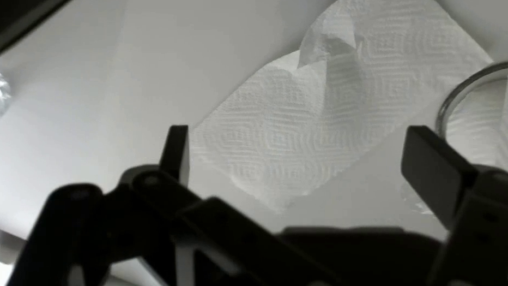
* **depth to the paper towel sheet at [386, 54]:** 380 mm
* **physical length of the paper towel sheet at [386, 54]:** 283 mm
